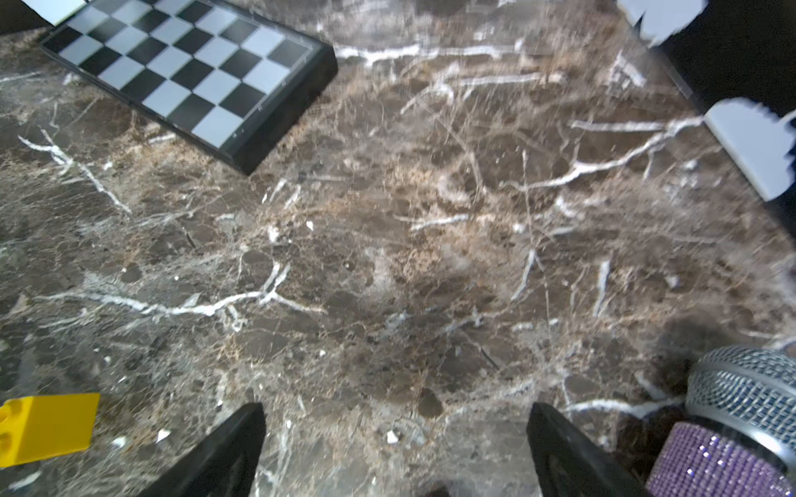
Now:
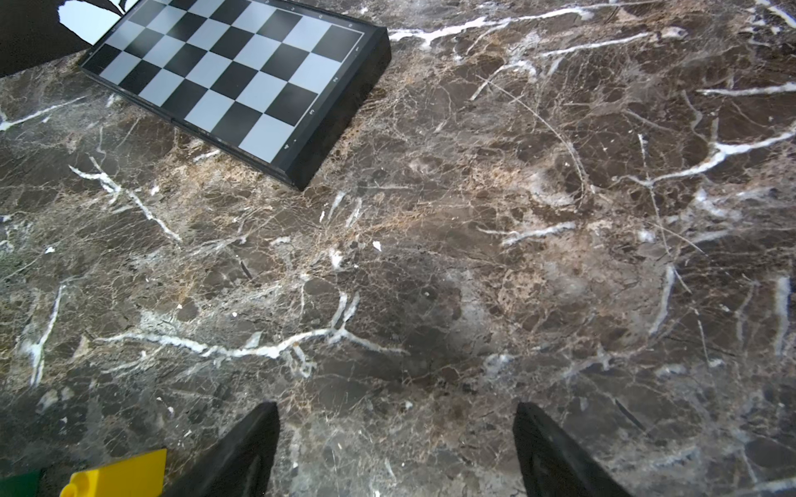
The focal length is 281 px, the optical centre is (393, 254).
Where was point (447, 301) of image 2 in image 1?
[363, 272]
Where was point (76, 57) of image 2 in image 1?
[34, 34]
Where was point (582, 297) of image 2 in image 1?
[466, 271]
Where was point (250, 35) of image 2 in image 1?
[211, 36]
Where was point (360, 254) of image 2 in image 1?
[294, 231]
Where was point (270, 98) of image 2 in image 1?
[224, 93]
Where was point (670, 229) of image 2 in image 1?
[535, 224]
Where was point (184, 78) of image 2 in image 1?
[145, 67]
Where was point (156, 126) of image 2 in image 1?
[113, 107]
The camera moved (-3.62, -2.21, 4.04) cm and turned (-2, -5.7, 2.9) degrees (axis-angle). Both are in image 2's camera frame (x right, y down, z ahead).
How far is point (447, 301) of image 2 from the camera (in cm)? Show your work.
In image 1: (363, 272)
Lens distortion: small
Corrected for the turn = (363, 272) rotated by (2, 5.7, -2.9) degrees = (392, 263)
Disparity in x = 392 - 447 = -55 px
Pixels from centre = 392 - 393 = -1 px
Depth = (focal length * move right - pixels from centre * move ahead) / disparity = (281 * (-3.62) - (-1) * 4.04) / (-55) = (-1017.22 - (-4.04)) / (-55) = -1013.18 / (-55) = 18.4 cm
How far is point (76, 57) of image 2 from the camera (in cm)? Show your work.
In image 1: (34, 34)
Lens distortion: small, but non-square pixels can throw off triangulation
Depth by eye: about 33.5 cm
